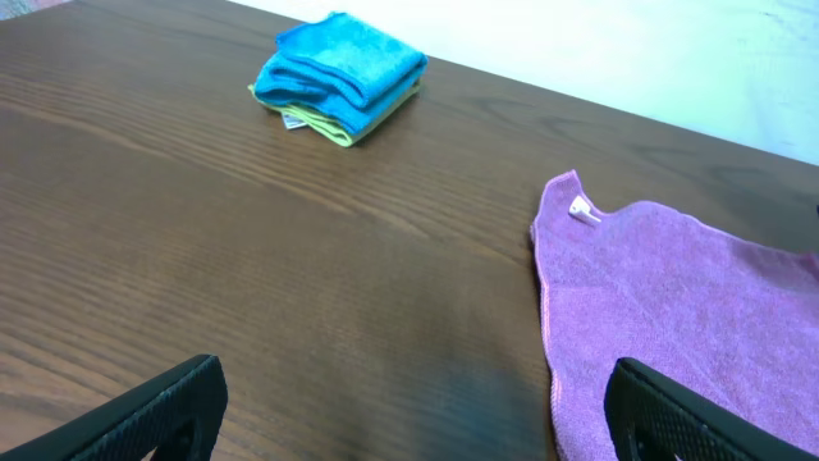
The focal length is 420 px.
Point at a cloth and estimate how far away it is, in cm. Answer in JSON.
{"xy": [342, 69], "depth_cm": 35.1}
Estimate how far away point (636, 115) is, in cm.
55.9
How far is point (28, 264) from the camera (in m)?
0.25
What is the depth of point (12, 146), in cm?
31.4
